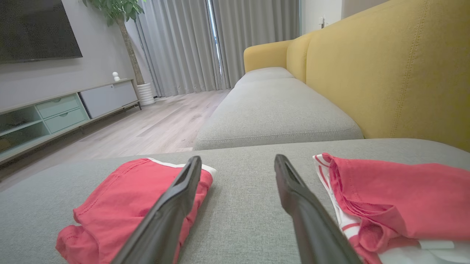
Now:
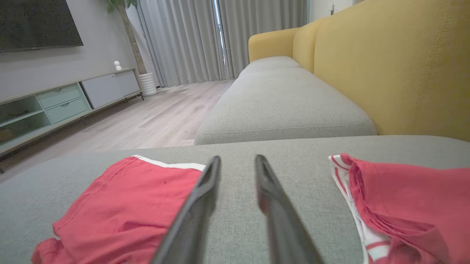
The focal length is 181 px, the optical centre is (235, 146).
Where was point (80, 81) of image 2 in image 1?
[79, 91]
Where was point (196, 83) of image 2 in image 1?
[193, 93]
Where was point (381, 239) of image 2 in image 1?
[354, 221]
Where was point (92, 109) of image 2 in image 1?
[90, 119]
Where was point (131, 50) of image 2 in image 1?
[129, 61]
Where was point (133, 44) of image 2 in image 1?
[131, 55]
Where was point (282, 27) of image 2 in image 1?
[276, 39]
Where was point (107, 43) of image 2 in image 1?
[106, 55]
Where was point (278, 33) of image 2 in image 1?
[272, 45]
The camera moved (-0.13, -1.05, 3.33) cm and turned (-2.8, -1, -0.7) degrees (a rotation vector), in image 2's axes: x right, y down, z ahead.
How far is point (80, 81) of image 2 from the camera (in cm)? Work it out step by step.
Match in image 1: (79, 91)
Lens distortion: too large to triangulate
Depth ≈ 188.8 cm
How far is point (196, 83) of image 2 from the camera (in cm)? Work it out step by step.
Match in image 1: (193, 93)
Lens distortion: small
With the camera's turn undone = (193, 93) rotated by (2.8, 1, 0.7) degrees = (196, 83)
Disparity in x = 196 - 196 = 0 px, too small to triangulate
Depth ≈ 358.3 cm
